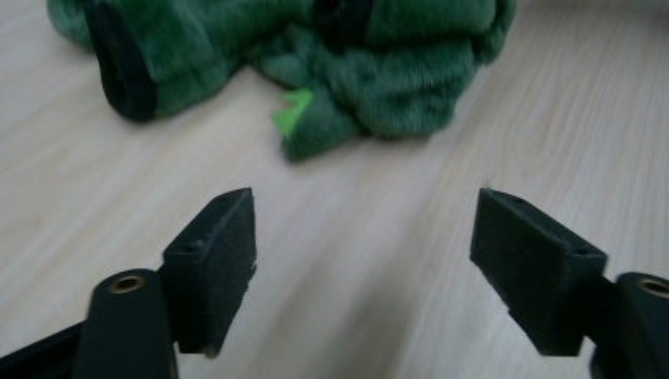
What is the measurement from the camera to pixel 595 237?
0.148 metres

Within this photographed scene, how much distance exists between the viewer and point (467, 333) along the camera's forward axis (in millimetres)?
126

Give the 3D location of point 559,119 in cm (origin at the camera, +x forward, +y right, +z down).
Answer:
(18.2, 12.0, -3.8)

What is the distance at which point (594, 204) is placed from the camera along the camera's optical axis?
0.513ft

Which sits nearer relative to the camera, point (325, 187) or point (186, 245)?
point (186, 245)

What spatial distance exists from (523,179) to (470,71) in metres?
0.056

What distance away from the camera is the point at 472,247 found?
0.100 metres

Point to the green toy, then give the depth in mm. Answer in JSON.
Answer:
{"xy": [332, 71], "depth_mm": 155}

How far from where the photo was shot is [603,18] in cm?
23.2

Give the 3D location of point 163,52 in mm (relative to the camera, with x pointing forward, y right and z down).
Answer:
(152, -76, -61)

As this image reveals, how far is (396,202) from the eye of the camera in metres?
0.152

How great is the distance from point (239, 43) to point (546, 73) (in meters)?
0.176

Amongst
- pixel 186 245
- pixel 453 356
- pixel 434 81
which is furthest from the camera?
pixel 434 81

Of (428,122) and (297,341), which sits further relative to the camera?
(428,122)

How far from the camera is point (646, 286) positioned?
0.204 ft

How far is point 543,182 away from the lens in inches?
6.34

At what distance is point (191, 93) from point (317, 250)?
100 mm

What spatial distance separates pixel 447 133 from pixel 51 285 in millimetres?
182
